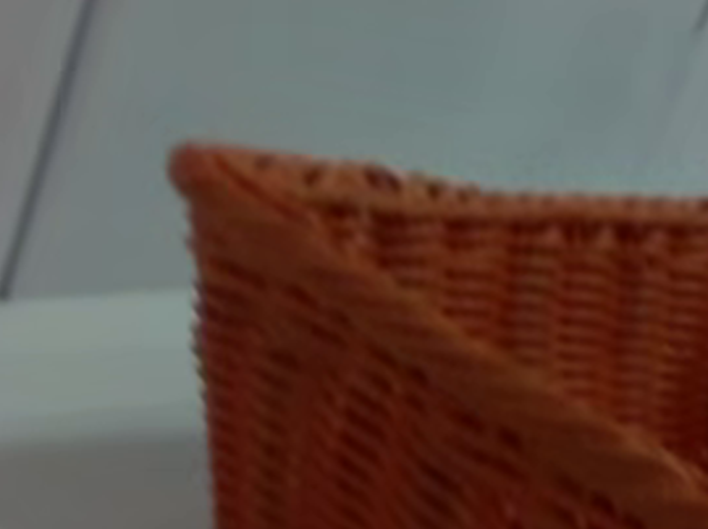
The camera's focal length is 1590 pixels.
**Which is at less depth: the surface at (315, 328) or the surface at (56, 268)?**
surface at (315, 328)

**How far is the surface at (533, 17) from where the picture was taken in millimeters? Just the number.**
513

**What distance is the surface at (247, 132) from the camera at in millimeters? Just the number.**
445

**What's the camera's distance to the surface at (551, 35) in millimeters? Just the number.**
525

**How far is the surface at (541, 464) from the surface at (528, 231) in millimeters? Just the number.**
129

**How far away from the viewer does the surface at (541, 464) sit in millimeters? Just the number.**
228

